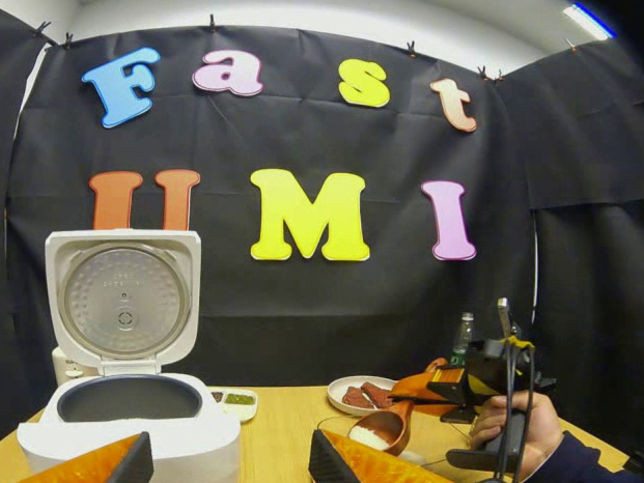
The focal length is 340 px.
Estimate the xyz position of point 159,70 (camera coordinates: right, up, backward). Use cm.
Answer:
(-47.3, 66.7, -86.4)

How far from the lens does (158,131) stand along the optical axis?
0.84 metres

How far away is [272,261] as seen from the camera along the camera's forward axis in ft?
2.87

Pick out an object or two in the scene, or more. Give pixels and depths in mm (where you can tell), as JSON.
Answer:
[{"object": "small dish", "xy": [235, 400], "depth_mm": 618}, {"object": "spoon", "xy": [385, 424]}, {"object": "white rice cooker", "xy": [189, 471], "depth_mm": 199}]

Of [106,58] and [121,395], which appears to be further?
[106,58]

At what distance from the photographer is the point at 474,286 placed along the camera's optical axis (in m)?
0.93

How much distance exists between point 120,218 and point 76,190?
0.567ft

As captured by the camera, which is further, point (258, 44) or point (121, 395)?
point (258, 44)

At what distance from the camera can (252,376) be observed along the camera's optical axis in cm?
80.8

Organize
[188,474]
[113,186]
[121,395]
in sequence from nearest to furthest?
[188,474], [121,395], [113,186]

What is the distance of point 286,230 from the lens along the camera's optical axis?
903 mm

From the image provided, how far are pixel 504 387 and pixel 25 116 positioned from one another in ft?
4.42

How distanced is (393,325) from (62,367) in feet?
2.73

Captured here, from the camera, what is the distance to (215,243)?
2.768 ft

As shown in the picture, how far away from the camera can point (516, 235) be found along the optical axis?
3.123 feet

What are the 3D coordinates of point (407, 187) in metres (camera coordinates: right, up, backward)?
(0.263, 0.191, -0.983)

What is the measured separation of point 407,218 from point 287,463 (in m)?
0.79

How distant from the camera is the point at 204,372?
77.4cm
